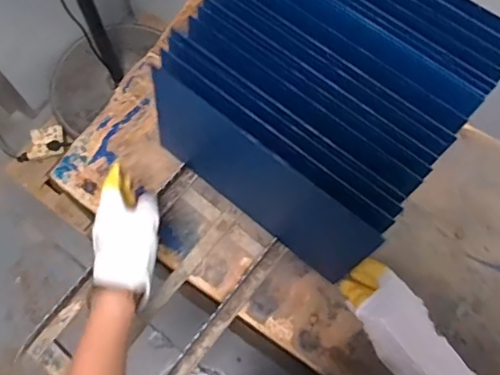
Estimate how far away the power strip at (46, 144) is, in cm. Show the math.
Edges: (28, 148), (66, 148)
Actual size ~ 10.5 cm
Apparent size = 66 - 28 = 38 px
Focal length ~ 510 px
Distance = focal length * actual size / apparent size = 510 * 10.5 / 38 = 140.9 cm
